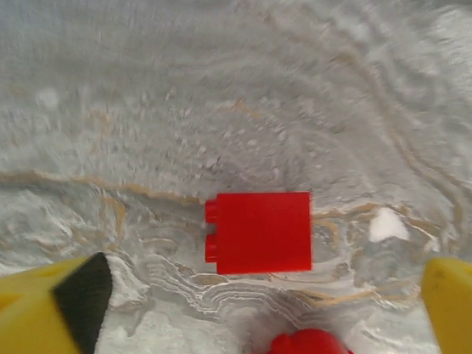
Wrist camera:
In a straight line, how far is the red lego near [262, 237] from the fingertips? roughly 3.9 cm
